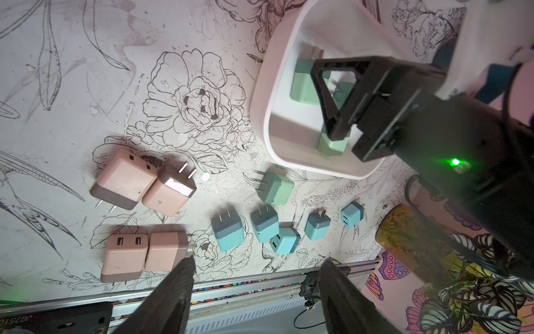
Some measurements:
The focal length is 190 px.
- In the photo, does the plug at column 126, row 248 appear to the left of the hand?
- Yes
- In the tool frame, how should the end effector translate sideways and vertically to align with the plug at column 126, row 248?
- Left 148 mm / down 86 mm
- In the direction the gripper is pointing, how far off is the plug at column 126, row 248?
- Roughly 86 mm
